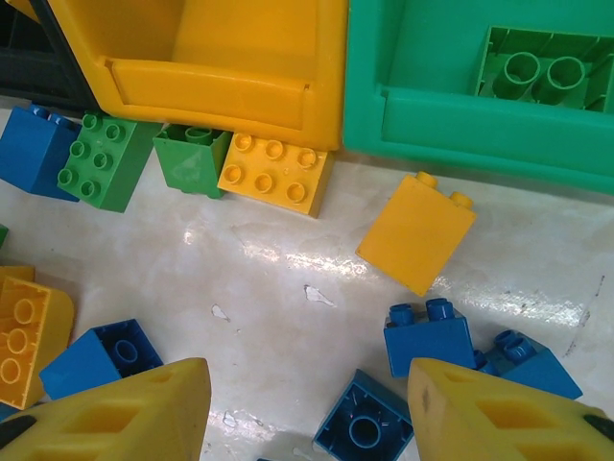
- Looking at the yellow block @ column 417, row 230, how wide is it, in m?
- 0.031 meters
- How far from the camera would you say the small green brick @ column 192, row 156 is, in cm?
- 17.7 centimeters
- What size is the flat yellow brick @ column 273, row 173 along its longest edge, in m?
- 0.048 meters
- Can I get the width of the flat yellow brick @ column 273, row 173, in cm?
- 2.8 centimeters
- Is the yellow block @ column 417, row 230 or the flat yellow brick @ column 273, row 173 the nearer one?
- the yellow block
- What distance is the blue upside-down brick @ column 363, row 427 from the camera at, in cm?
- 16.1 centimeters
